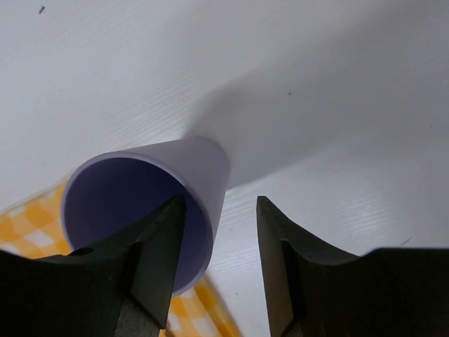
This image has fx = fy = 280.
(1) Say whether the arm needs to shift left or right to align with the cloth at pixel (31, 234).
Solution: Left
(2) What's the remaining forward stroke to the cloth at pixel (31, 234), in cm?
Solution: 5.9 centimeters
